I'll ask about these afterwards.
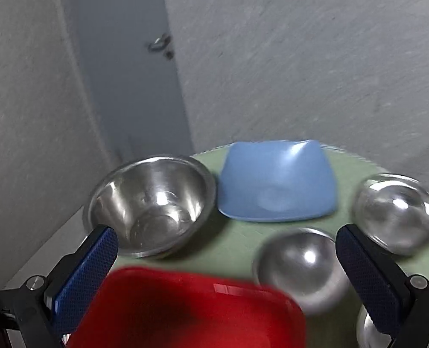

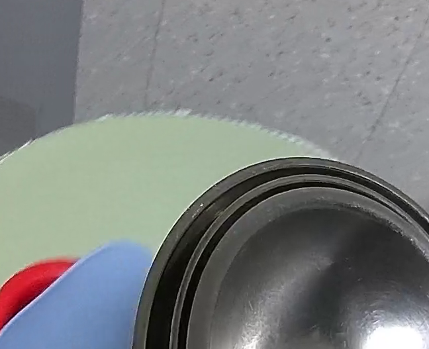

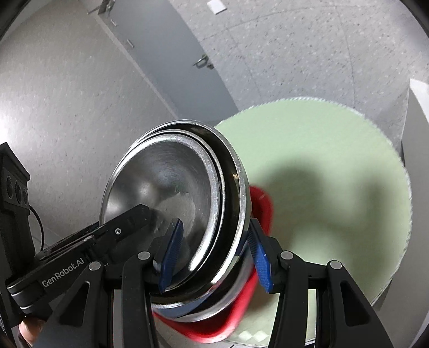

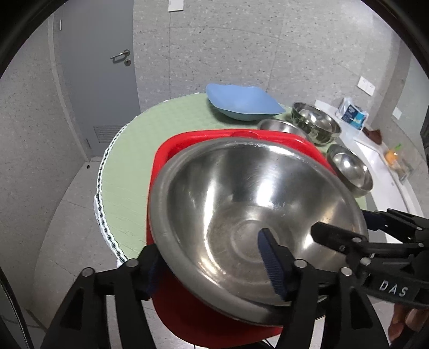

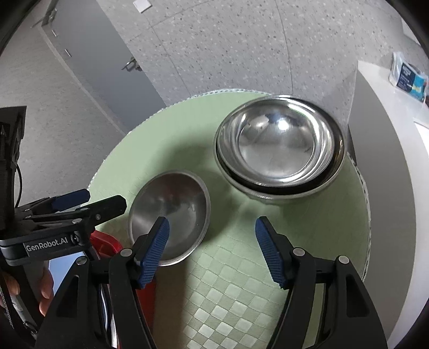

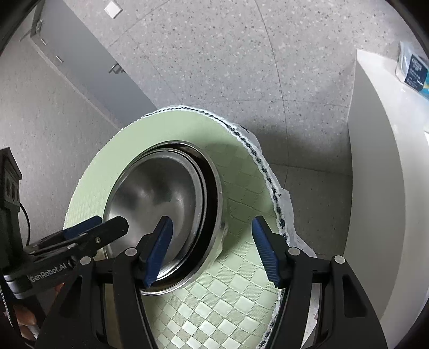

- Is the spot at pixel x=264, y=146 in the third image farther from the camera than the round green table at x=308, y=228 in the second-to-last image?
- yes
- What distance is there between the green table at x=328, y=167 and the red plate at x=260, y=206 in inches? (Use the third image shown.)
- 6.5in
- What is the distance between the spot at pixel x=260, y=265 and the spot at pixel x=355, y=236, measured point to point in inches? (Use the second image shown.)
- 1.8in
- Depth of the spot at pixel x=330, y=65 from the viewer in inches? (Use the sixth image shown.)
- 15.0in
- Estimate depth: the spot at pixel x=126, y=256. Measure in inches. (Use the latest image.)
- 2.7in
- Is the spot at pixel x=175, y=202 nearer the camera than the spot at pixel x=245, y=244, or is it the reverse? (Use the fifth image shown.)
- the spot at pixel x=245, y=244
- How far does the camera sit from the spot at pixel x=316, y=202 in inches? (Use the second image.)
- 6.2in
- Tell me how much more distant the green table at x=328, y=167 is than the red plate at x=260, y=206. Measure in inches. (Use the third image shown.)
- 2.1in
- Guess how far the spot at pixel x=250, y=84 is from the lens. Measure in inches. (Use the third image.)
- 38.4in
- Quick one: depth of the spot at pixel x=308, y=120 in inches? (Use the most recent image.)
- 26.7in
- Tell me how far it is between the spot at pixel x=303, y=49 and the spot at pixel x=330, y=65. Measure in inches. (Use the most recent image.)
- 4.6in
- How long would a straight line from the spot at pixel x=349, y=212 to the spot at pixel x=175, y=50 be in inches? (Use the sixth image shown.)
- 51.2in
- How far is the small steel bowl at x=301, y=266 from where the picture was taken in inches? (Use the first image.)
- 12.4in
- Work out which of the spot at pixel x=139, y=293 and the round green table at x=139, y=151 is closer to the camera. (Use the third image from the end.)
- the spot at pixel x=139, y=293
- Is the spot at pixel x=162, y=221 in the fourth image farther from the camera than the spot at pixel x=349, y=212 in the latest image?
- no
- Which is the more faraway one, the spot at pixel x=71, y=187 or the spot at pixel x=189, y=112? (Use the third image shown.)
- the spot at pixel x=189, y=112
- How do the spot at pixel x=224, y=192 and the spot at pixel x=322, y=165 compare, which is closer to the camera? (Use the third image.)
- the spot at pixel x=224, y=192
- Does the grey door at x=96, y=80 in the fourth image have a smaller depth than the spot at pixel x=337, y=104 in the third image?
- no
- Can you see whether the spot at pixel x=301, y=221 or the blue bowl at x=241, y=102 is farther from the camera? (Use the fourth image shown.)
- the blue bowl at x=241, y=102
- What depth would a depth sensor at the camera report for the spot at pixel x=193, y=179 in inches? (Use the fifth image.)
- 7.6in
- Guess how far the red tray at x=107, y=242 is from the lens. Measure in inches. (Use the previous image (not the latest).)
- 5.8in
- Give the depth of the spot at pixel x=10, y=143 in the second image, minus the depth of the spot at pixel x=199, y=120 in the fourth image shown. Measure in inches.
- 38.1in
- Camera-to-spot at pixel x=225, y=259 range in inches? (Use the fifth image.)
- 6.8in
